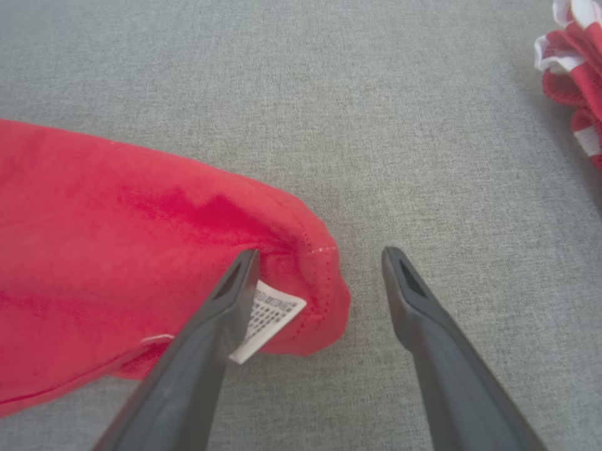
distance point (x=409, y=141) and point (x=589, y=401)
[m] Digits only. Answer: 0.139
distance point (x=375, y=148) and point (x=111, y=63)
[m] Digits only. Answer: 0.166
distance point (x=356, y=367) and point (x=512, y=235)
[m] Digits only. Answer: 0.093
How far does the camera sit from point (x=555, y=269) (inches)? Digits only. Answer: 4.9
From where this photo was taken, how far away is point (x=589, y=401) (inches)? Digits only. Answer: 4.0
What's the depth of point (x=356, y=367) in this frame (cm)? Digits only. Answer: 11.4
